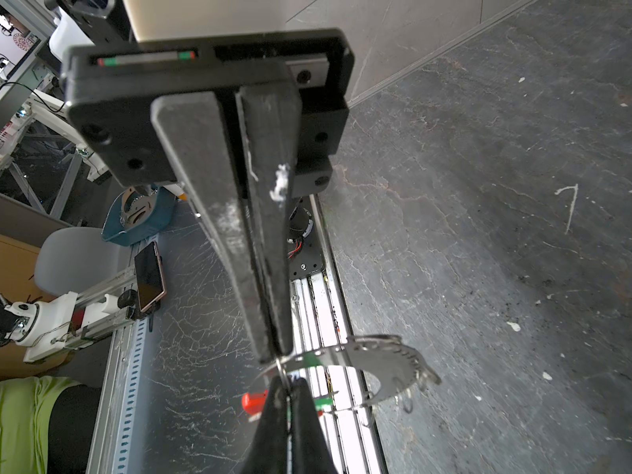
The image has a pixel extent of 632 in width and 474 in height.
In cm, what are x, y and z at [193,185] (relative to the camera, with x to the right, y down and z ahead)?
(-3.6, -1.4, 7.4)

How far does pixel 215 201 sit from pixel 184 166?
0.013 metres

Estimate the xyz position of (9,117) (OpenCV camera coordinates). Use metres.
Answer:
(-0.792, -0.292, 0.611)

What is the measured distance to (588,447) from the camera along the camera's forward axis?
28.5cm

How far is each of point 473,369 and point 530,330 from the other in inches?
3.00

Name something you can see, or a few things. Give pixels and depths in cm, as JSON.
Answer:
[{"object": "green-tagged key", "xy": [323, 404], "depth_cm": 7.6}]

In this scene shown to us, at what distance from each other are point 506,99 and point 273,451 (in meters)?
0.580

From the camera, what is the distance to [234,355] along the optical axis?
466 mm

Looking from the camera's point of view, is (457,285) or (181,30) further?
(457,285)

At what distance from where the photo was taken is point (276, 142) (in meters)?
0.082

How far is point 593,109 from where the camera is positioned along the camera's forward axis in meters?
0.412

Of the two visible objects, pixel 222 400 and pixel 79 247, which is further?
pixel 79 247

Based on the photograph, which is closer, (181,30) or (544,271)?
(181,30)

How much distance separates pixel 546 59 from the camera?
1.549ft

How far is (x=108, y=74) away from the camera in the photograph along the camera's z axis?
74 mm

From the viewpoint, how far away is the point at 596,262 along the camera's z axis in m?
0.341

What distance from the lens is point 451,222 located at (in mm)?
420

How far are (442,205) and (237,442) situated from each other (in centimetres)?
47.2
